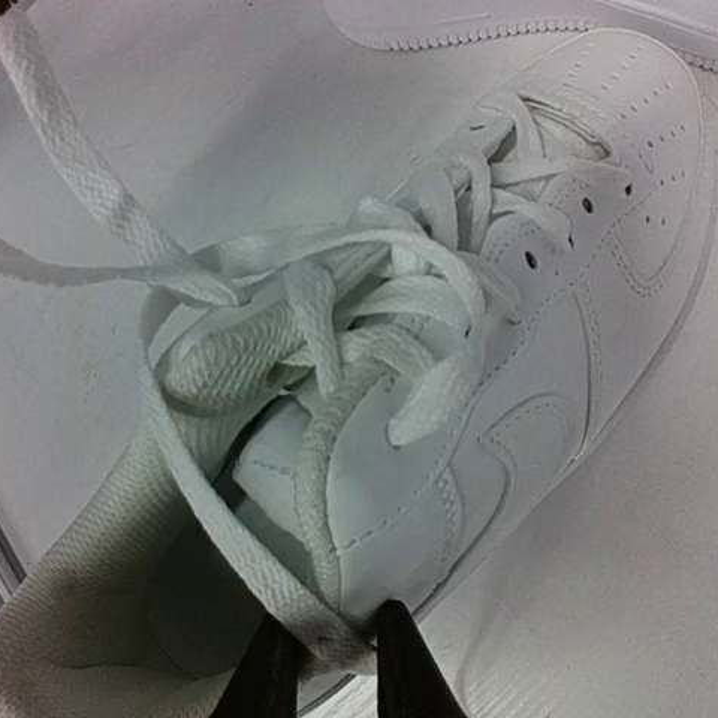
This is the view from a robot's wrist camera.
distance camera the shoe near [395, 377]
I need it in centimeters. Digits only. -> 7.9
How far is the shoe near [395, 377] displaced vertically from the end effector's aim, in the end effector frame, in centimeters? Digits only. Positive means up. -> 5.0
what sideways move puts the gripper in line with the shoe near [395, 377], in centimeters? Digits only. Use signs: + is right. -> 0.6
